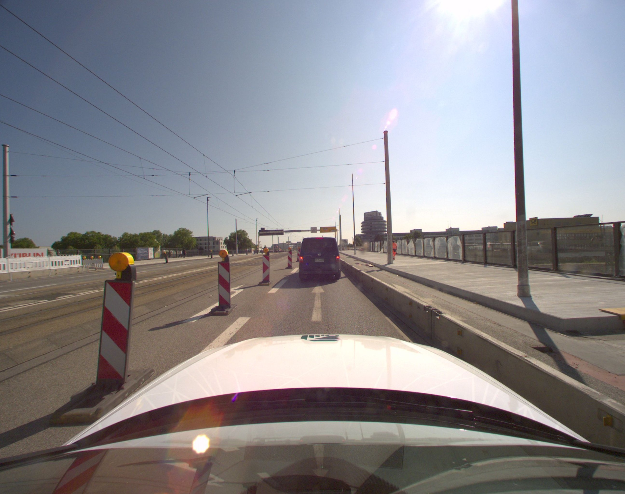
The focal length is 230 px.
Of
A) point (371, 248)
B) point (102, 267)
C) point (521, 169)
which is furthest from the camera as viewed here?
point (371, 248)

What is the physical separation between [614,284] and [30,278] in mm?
29038

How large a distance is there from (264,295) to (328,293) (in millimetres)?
2035

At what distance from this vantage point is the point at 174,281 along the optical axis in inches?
392

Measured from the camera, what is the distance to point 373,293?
286 inches

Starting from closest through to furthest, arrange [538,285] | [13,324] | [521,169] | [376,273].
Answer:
1. [13,324]
2. [521,169]
3. [538,285]
4. [376,273]

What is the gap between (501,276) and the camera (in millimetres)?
8867

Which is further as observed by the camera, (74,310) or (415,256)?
(415,256)

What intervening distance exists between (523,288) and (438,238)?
13.9m

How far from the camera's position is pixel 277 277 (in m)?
11.6

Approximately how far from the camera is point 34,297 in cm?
718

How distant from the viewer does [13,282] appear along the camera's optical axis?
14.4 m

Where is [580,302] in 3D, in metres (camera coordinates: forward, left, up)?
(5.10, -5.75, -1.23)

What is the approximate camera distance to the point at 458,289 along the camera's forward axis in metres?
7.44

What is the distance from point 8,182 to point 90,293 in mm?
19961

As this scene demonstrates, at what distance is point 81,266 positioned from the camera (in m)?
19.1

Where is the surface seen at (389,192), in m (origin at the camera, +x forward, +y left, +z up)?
(17.13, -5.34, 3.83)

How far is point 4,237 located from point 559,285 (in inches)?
1265

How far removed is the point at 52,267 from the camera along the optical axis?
17072mm

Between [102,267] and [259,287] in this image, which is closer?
[259,287]

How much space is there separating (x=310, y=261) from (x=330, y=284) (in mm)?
1389

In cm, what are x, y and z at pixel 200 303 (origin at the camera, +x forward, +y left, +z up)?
(647, 322, -157)

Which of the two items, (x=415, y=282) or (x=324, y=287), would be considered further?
(x=415, y=282)
